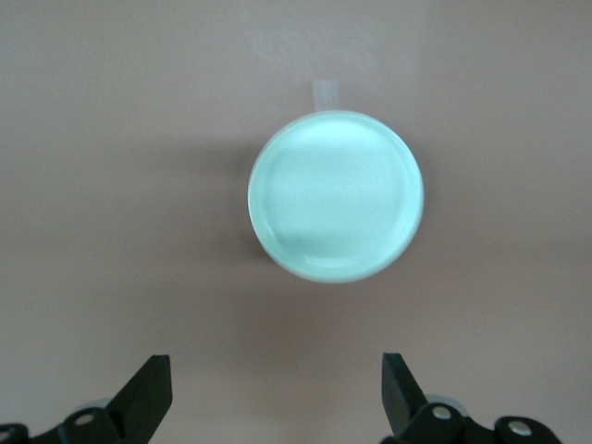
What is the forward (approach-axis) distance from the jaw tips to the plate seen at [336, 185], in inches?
9.5 in along the approach axis.
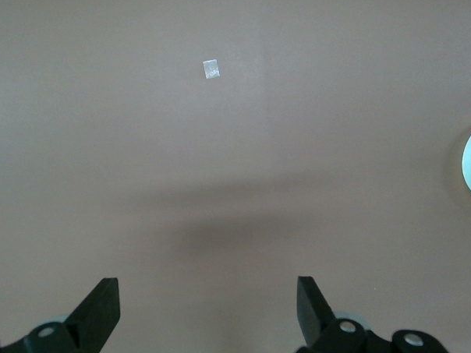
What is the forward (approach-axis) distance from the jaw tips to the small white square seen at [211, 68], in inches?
14.9 in along the approach axis.
